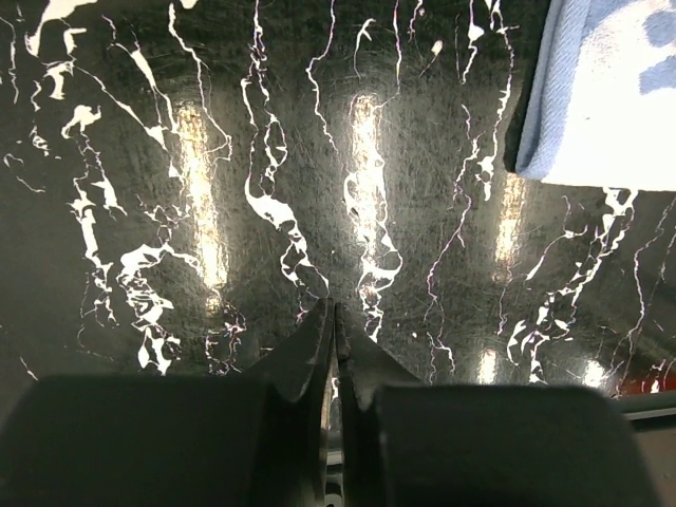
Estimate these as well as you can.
Q1. How distant is the blue towel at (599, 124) from the gripper fingertips, in inches? Digits only.
A1. 7.5

